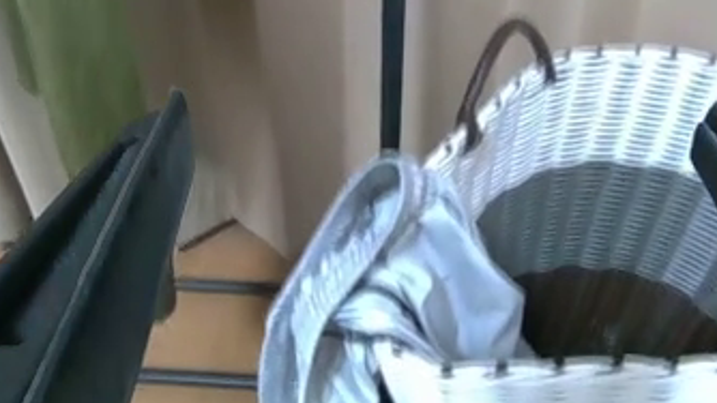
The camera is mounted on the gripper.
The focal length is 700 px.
The depth of point (610, 234) is 805 mm.
The range from the camera to point (374, 324) is 443 mm.
Going straight from point (1, 204) to point (282, 275) covers 457 mm.
From where the picture was taken, point (451, 161) is about 556 mm away.
